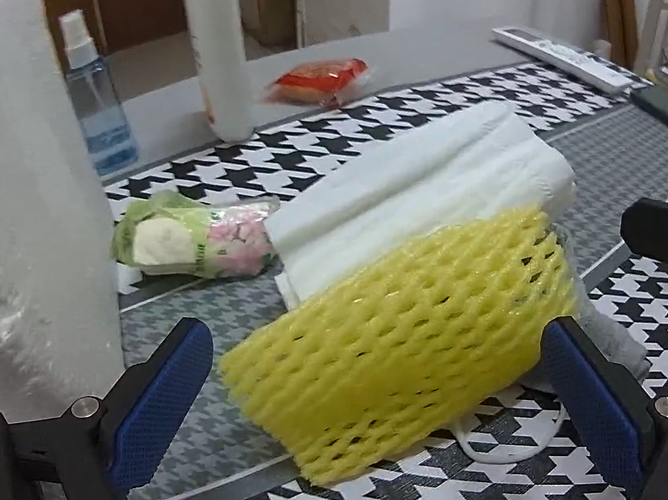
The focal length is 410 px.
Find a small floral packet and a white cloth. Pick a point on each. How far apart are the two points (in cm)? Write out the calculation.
Small floral packet: pixel (170, 233), depth ≈ 18.5 cm
White cloth: pixel (473, 163), depth ≈ 16.1 cm
Offset across the image ≈ 14.4 cm
Depth offset = 18.5 - 16.1 = 2.4 cm
Distance = √(offset across the image² + depth offset²) = √(14.4² + 2.4²) = 14.6 cm
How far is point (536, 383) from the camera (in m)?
0.154
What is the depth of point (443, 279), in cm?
11.2
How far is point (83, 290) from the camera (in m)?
0.139
